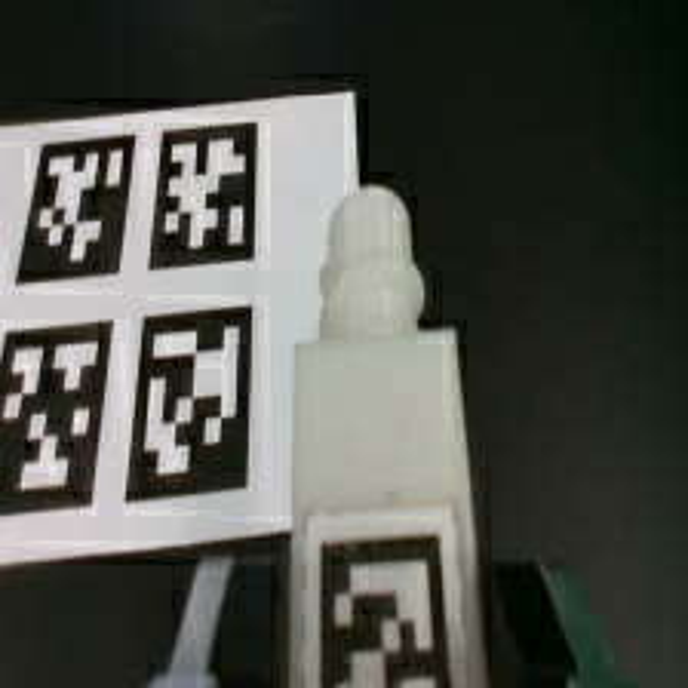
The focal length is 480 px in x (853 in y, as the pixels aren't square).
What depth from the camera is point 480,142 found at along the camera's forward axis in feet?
0.791

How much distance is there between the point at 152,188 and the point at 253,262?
0.057 m

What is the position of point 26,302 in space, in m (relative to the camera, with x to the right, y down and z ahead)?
(-0.145, -0.009, 0.219)

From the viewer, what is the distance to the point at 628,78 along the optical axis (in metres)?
0.252

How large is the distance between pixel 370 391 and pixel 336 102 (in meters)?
0.182

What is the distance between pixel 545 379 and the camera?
0.666 ft

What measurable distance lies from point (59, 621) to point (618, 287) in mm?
240

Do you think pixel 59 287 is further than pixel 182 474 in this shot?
Yes

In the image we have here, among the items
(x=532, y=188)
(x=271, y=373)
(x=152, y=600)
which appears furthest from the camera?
(x=532, y=188)

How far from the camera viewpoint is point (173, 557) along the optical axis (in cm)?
18.5

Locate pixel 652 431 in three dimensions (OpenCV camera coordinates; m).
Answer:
(0.122, 0.021, 0.195)

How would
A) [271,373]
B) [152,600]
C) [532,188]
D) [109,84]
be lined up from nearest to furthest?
1. [152,600]
2. [271,373]
3. [532,188]
4. [109,84]

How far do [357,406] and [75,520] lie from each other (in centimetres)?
15.5

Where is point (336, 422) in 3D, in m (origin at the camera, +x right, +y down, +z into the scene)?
(-0.002, 0.008, 0.083)

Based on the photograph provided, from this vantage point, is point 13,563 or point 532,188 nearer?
point 13,563

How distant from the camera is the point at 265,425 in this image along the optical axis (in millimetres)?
199

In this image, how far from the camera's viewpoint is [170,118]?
25.0cm

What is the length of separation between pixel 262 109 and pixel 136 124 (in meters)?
0.064

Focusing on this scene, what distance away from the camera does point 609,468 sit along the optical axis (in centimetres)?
19.2

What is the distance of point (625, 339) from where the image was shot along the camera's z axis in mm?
208

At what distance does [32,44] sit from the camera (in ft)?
0.880

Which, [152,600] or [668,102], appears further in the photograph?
[668,102]

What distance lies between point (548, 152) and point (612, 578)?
0.385ft
